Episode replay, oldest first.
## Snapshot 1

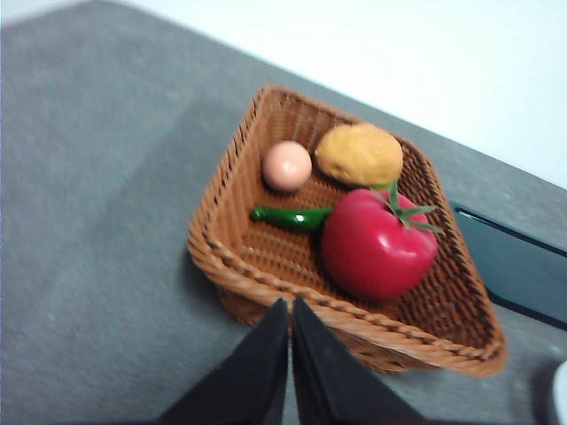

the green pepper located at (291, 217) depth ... 31.5 cm
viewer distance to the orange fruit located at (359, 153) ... 37.8 cm
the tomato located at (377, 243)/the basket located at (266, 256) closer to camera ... the tomato
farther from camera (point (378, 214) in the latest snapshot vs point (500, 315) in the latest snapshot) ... point (500, 315) in the latest snapshot
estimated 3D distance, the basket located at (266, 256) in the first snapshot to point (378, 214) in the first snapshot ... 8.7 cm
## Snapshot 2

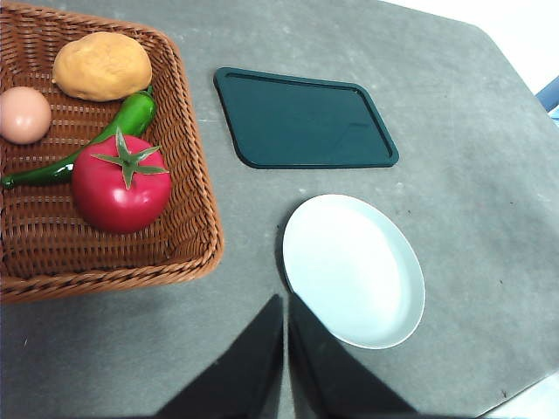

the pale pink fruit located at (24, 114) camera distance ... 34.2 cm
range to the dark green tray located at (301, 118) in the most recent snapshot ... 57.1 cm
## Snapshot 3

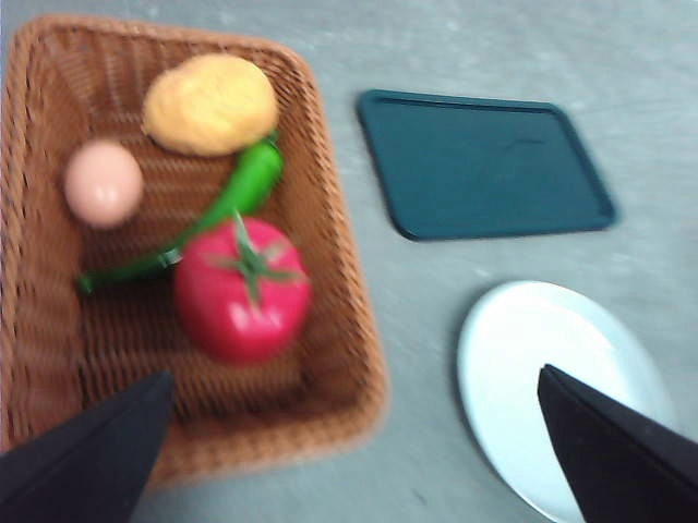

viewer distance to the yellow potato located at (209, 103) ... 32.9 cm
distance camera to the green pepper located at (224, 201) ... 33.4 cm
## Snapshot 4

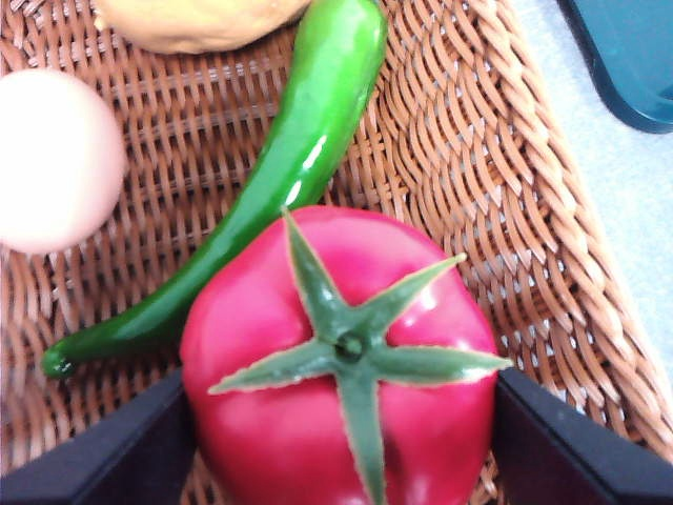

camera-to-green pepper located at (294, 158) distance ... 15.6 cm
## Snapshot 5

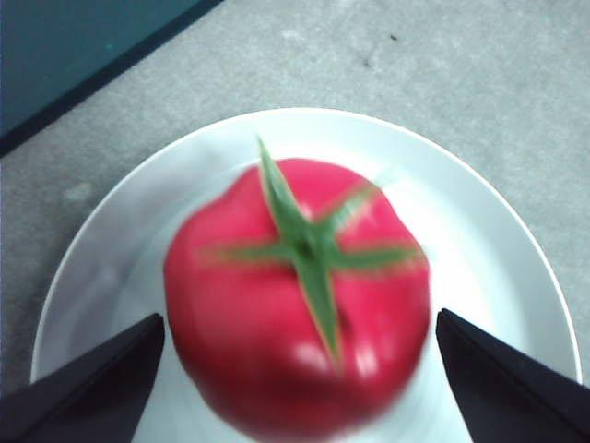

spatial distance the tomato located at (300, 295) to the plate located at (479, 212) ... 11.1 cm
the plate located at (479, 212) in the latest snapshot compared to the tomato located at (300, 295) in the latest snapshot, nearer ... the tomato
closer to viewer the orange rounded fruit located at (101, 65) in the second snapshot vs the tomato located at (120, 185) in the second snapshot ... the tomato
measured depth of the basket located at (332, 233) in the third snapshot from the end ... 32.5 cm
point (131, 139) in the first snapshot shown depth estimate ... 35.7 cm
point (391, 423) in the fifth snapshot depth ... 15.5 cm
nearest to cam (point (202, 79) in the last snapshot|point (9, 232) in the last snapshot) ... point (9, 232) in the last snapshot
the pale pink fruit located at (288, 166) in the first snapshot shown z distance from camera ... 34.0 cm
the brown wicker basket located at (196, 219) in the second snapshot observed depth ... 35.8 cm
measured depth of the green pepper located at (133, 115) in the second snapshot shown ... 39.8 cm
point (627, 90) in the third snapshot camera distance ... 66.5 cm
